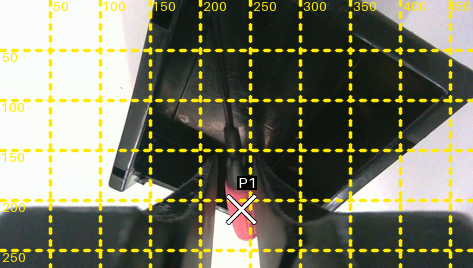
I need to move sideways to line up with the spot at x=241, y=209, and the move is 3 millimetres right.
